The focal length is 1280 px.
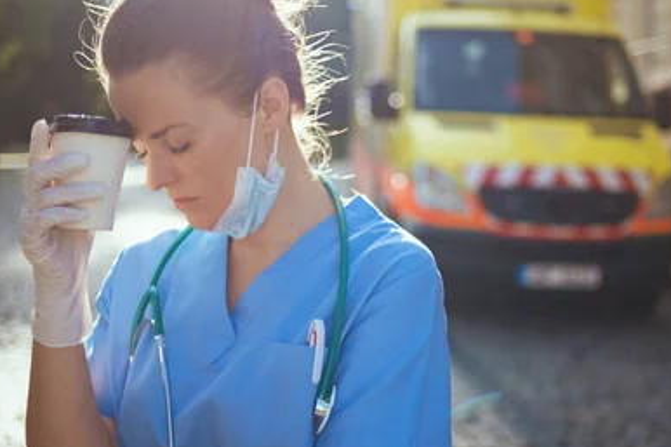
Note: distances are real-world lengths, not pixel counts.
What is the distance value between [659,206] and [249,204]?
292 inches

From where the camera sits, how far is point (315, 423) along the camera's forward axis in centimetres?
201

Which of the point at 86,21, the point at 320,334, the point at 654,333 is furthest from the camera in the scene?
the point at 654,333

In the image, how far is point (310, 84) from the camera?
2447 mm

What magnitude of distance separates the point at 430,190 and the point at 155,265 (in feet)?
22.0

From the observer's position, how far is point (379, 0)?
12033 millimetres

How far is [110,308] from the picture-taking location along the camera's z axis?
2.30 meters

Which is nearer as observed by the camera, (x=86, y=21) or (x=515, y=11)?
(x=86, y=21)

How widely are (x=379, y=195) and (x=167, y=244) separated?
822cm

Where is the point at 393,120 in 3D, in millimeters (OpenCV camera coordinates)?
(449, -791, 9888)

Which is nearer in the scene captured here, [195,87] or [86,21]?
[195,87]

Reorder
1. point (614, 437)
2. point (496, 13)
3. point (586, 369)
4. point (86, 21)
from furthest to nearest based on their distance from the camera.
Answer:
point (496, 13)
point (586, 369)
point (614, 437)
point (86, 21)

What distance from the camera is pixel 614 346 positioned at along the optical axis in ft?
27.2

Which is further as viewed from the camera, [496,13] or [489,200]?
[496,13]

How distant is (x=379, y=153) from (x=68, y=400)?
8.57 metres

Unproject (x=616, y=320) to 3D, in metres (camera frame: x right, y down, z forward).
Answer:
(2.06, 0.71, 9.33)

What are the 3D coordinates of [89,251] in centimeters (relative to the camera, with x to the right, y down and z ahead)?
(-39, 4, 205)

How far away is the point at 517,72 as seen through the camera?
10.1 m

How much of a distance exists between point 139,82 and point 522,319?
7.52m

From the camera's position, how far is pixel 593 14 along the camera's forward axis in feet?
38.8

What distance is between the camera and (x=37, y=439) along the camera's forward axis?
2043 mm

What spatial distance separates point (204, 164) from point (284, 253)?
0.20 metres

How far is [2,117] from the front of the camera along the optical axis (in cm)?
4159
